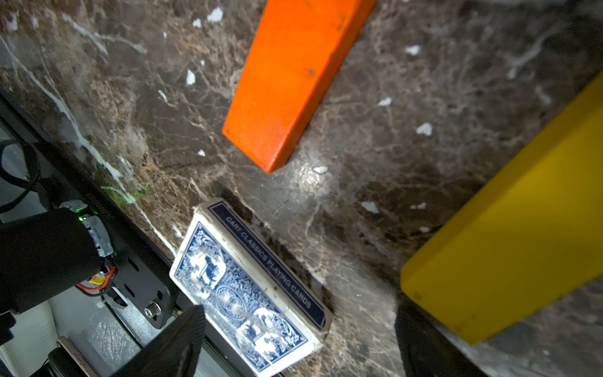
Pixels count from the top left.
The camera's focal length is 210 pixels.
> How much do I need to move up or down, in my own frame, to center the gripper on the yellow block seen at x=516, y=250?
Up: 47 mm
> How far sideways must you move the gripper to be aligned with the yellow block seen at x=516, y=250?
Right: 62 mm
